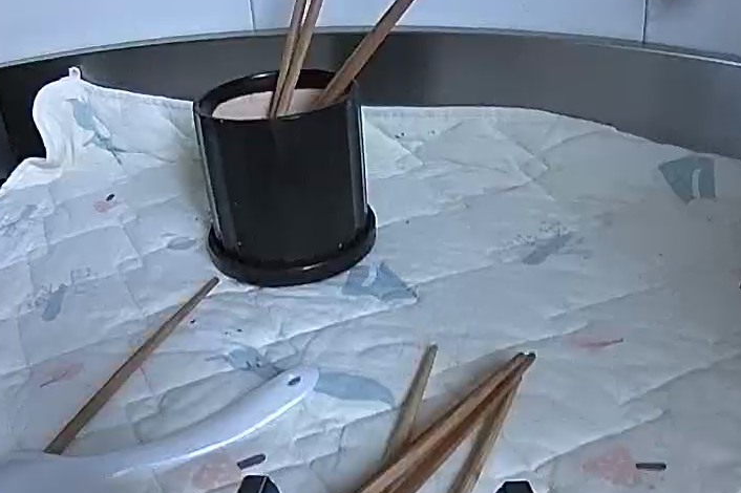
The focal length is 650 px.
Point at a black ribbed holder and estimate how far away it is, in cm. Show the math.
Pixel: (287, 184)
Endpoints: (208, 185), (364, 169)
Apparent size = sqrt((364 - 208)**2 + (185 - 169)**2) = 157 px
Physical size ~ 9.4 cm
Distance = focal length * physical size / apparent size = 650 * 9.4 / 157 = 38.9 cm
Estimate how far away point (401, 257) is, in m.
0.412
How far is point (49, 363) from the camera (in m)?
0.343
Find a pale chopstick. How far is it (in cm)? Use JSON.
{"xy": [106, 392], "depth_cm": 31.8}
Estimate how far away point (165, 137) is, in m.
0.549
